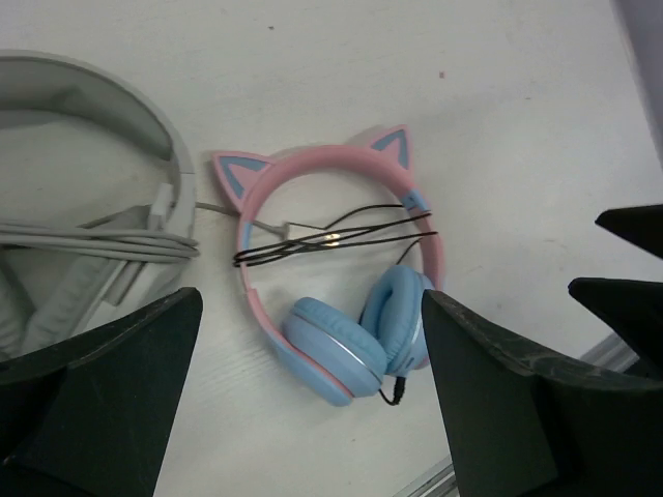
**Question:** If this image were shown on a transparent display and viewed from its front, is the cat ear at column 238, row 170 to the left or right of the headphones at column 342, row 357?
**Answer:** left

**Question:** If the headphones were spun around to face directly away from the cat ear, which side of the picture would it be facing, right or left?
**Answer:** right

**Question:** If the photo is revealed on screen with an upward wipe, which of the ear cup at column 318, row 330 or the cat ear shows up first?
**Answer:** the ear cup

